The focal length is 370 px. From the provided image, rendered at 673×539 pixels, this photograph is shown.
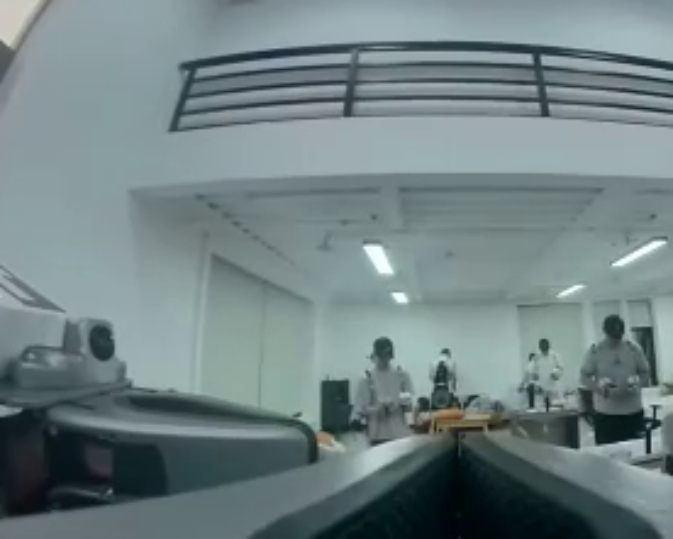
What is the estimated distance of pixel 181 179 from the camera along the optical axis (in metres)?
3.118

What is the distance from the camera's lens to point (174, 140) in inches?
127.27

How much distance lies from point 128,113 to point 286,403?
5.277 meters

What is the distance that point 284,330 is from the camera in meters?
6.819

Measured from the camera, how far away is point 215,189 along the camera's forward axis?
3.144 meters

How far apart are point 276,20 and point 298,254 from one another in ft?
10.483

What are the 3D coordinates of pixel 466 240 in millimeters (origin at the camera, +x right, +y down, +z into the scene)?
(1617, -365, 4412)

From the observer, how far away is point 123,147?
10.130ft

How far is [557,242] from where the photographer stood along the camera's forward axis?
4131 millimetres

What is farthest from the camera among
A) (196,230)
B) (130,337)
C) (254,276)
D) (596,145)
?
(254,276)

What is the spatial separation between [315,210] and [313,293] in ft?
11.659

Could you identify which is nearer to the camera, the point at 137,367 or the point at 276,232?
the point at 137,367

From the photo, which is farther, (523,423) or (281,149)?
(523,423)

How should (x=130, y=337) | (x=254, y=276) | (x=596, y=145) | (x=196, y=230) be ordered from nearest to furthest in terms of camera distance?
(x=596, y=145) < (x=130, y=337) < (x=196, y=230) < (x=254, y=276)

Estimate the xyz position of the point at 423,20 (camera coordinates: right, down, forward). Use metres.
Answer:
(0.764, -2.606, 3.320)

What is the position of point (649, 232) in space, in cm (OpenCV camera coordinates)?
(413.8, -46.8, 374.4)

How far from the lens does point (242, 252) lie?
506.9 cm

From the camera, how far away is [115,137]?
9.800ft

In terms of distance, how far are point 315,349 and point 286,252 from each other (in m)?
2.918

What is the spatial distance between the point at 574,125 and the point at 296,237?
3630 millimetres

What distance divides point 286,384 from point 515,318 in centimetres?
466.5

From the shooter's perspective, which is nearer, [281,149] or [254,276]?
[281,149]

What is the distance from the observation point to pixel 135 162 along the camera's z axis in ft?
10.646
